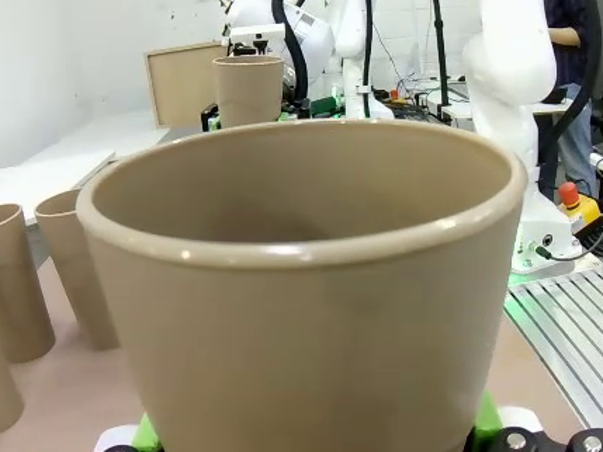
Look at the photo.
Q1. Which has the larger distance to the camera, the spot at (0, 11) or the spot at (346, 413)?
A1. The spot at (0, 11)

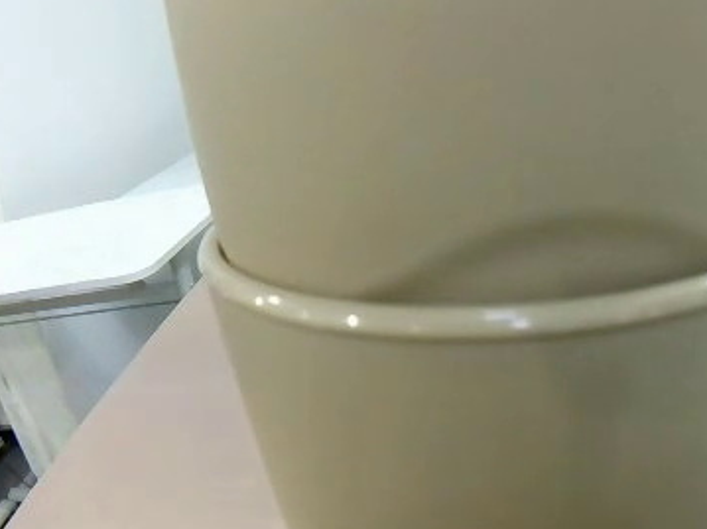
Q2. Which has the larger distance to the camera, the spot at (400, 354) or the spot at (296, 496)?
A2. The spot at (296, 496)

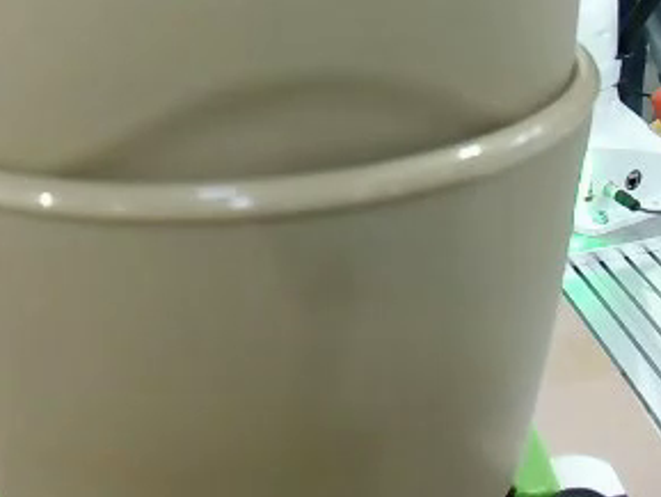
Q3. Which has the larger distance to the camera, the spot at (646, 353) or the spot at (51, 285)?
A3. The spot at (646, 353)

